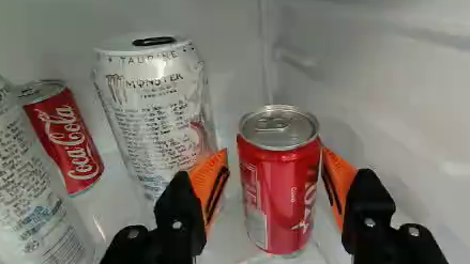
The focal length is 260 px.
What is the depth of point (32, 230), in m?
0.143
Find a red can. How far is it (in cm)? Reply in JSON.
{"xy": [279, 145], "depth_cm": 15.6}
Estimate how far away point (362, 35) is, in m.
0.214
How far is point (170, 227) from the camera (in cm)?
11.8
